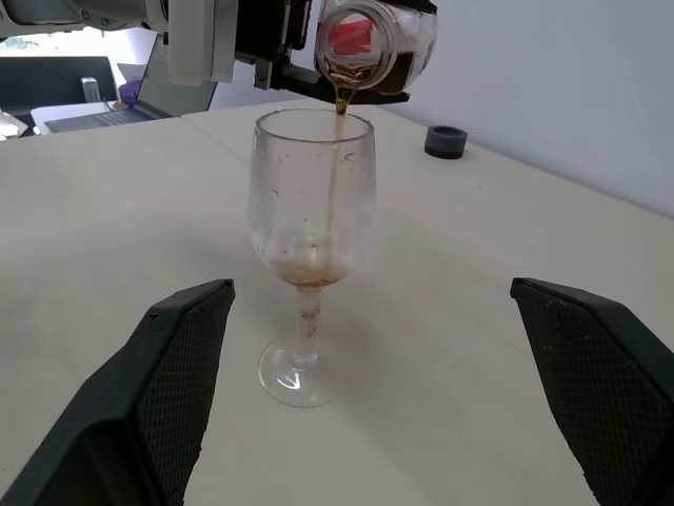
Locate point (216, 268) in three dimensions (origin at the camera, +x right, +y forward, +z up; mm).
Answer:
(-109, 398, -14)

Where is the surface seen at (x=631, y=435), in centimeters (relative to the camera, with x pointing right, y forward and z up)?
(4.6, 6.3, -2.8)

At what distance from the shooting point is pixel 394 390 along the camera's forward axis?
0.30 m

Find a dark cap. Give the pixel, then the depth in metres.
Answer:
(445,140), 0.668 metres

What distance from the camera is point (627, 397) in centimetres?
6.4

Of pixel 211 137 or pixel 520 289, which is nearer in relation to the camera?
pixel 520 289

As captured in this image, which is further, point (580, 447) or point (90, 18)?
point (90, 18)

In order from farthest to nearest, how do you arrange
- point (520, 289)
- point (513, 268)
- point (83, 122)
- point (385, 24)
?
point (83, 122), point (513, 268), point (385, 24), point (520, 289)

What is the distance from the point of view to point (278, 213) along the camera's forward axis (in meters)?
0.21

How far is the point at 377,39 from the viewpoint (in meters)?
0.20

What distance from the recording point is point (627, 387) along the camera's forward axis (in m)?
0.06

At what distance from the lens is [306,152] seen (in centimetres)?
18.6

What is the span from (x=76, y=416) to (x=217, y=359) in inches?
1.41

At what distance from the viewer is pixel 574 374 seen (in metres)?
0.08

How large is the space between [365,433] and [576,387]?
0.722ft

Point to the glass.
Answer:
[311, 216]

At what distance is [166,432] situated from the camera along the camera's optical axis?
65mm

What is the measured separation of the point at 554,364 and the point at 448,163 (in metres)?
0.63

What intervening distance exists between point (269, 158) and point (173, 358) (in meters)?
0.14
